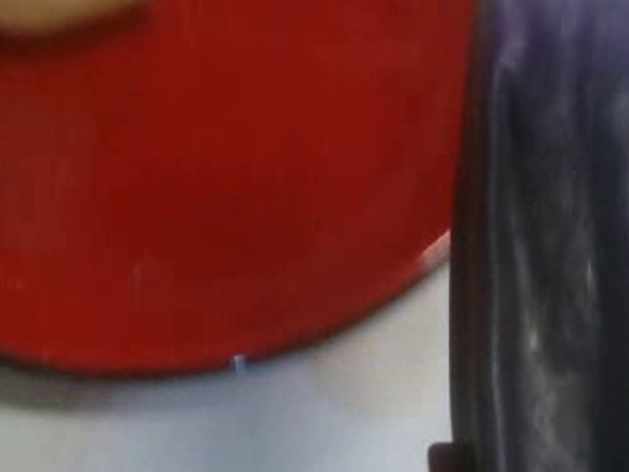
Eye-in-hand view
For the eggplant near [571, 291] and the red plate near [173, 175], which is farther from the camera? the red plate
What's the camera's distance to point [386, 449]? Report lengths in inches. 13.6 inches
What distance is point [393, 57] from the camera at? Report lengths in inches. 15.0 inches
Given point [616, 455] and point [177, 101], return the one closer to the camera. point [616, 455]
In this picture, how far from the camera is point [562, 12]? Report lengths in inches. 6.9 inches
